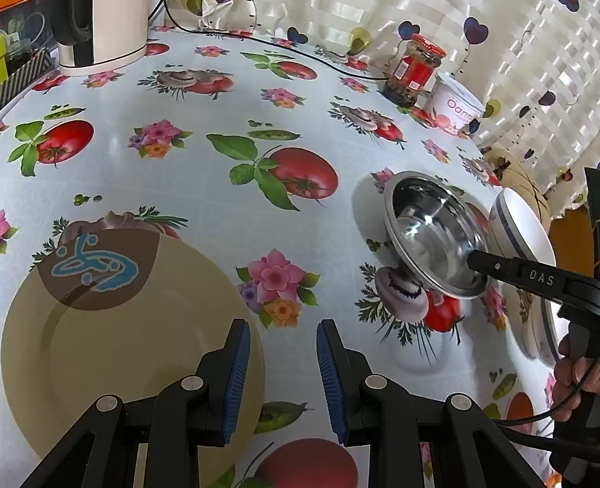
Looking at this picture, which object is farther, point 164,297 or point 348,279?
point 348,279

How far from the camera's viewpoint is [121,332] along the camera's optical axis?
125 millimetres

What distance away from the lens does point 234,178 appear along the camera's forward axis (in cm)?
23.2

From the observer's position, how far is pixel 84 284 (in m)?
0.123

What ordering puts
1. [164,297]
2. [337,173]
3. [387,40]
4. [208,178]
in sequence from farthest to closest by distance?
[387,40] → [337,173] → [208,178] → [164,297]

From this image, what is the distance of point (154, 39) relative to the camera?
35.9 cm

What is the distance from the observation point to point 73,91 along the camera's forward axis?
0.236 m

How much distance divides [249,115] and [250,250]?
16.8 cm

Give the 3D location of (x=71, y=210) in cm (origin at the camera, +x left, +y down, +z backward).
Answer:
(17.4, -2.8, -16.8)

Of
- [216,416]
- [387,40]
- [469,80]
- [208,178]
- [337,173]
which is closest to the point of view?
[216,416]

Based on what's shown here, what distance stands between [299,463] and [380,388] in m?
0.110

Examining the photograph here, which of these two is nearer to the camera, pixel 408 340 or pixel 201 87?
pixel 408 340

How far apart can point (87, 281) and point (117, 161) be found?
0.420ft

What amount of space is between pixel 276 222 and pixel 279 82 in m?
0.249

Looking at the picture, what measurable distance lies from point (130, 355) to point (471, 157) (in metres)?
0.567

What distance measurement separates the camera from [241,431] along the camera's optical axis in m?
0.122

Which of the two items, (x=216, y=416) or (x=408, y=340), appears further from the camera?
(x=408, y=340)

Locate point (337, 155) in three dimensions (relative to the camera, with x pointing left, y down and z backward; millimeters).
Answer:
(-41, -94, -293)

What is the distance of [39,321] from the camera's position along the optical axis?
0.102 m

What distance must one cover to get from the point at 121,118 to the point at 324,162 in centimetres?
21.6

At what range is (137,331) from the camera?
0.129 metres

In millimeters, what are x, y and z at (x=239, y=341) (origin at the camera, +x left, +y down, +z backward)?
(23, 37, -102)

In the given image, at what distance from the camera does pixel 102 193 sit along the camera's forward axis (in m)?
0.185
